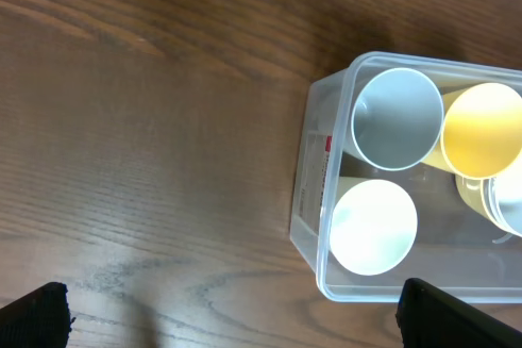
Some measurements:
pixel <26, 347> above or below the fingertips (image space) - Below.
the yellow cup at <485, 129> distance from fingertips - 30.4 cm.
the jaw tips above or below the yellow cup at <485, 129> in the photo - Below.
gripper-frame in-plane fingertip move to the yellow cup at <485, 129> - Right 22.0 cm; down 2.0 cm.
